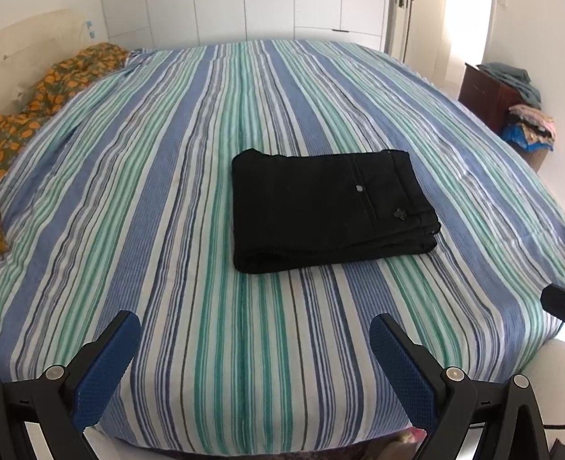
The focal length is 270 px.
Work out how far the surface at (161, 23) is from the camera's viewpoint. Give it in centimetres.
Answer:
157.5
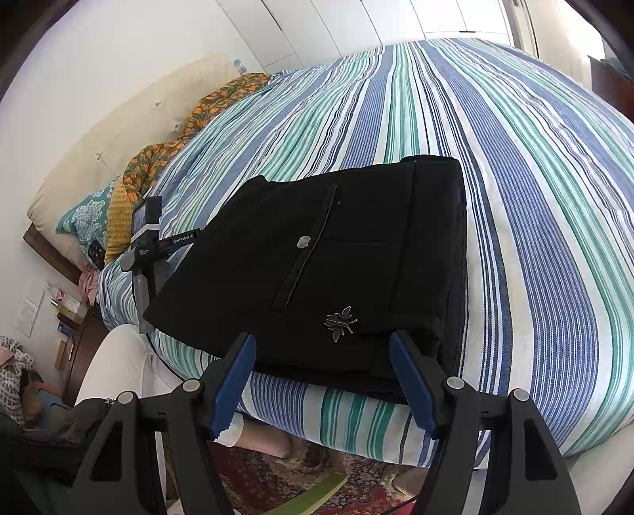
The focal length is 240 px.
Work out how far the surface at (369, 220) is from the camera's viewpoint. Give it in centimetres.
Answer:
15.8
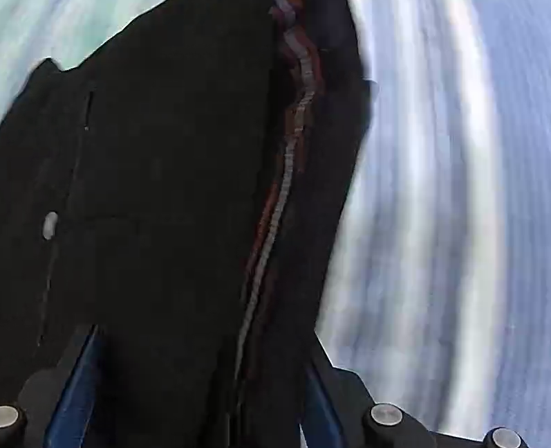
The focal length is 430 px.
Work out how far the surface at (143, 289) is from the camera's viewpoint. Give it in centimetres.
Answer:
11.0
